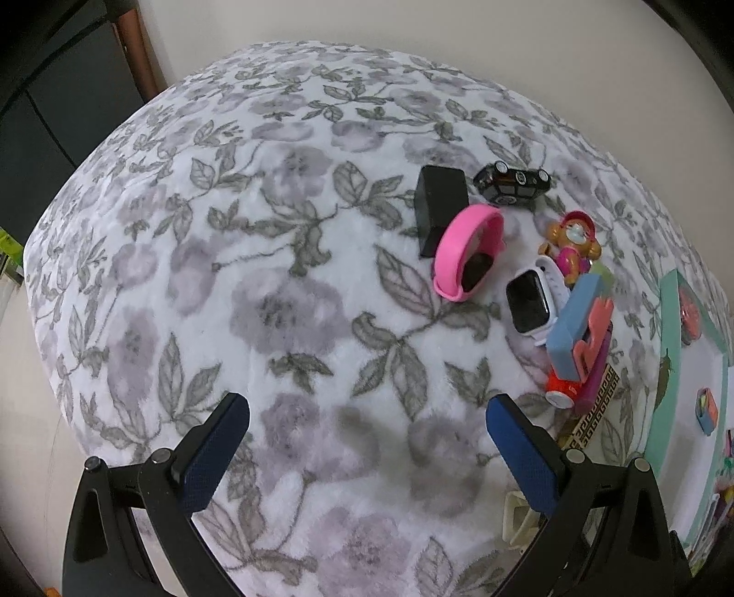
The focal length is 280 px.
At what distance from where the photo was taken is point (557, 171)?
229mm

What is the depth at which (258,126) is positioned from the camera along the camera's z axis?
23.7 cm

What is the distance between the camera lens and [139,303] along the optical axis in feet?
0.55

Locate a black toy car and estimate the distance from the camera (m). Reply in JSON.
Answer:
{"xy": [511, 183], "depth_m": 0.182}

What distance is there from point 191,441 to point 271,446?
77mm

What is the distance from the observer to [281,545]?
118mm

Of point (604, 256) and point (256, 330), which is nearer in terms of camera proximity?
point (256, 330)

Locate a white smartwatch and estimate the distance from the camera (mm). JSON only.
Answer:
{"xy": [527, 302], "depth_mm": 156}

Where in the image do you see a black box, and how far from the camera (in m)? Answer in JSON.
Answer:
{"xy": [438, 201], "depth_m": 0.156}

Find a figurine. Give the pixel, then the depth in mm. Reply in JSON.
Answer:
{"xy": [573, 247], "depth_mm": 166}

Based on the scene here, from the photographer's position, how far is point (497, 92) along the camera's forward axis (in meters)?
0.29

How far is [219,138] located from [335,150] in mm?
140

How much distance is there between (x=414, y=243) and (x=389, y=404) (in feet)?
0.35

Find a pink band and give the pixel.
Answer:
(468,250)

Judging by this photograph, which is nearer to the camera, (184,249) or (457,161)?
(184,249)

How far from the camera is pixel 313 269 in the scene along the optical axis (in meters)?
0.18

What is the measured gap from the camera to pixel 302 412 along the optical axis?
0.486ft

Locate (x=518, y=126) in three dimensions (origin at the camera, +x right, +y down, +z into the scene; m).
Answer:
(0.191, -0.236, 0.256)

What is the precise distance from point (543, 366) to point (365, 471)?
13.2 cm

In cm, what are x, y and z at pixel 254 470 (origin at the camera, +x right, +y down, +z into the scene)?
(-6.4, 8.9, 13.4)

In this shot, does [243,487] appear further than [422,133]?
No

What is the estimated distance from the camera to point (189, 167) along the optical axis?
21.7cm
